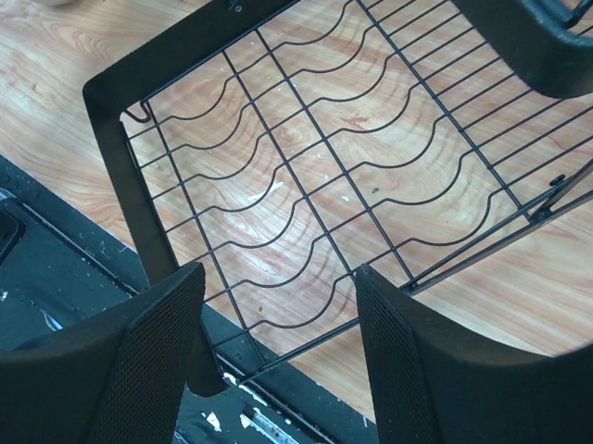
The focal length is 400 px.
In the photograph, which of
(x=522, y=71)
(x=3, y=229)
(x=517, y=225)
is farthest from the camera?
(x=3, y=229)

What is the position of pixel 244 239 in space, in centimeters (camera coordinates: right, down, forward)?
(-4.5, 1.5, 34.5)

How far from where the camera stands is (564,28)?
7.3 cm

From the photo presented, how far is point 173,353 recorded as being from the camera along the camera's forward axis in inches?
4.32

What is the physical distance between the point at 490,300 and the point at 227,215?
0.723 ft

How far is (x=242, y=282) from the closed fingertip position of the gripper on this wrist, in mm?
196

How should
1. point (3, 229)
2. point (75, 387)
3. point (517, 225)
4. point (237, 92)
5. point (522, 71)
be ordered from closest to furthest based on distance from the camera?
point (75, 387), point (522, 71), point (517, 225), point (237, 92), point (3, 229)

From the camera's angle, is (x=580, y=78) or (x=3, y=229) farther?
(x=3, y=229)

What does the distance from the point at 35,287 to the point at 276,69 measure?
320 millimetres

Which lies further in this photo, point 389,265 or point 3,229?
point 3,229

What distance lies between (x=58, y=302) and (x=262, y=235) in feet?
0.71

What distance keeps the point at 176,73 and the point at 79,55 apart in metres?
0.17

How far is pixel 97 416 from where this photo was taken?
6.9cm

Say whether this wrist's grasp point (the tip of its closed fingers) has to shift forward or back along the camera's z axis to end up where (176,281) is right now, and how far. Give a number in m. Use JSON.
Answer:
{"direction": "back", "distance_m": 0.030}

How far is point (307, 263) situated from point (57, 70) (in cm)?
39.0

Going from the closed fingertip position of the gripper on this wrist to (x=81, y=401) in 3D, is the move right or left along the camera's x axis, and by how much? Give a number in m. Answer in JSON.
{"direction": "left", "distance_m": 0.028}

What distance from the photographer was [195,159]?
37.2 centimetres

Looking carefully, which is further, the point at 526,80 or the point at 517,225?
the point at 517,225

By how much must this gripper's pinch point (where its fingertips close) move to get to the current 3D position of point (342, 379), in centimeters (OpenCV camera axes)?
(4.1, 10.0, 15.1)

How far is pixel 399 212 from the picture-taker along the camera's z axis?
12.43 inches

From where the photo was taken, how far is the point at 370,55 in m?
0.35

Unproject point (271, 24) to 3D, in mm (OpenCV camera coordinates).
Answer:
(-24, -188, 376)

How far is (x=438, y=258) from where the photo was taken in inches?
11.82

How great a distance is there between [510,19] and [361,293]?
8.6 centimetres

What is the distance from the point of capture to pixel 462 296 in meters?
0.29

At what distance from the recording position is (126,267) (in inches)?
14.95

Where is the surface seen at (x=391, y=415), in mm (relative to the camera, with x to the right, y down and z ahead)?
(22, 45, 92)
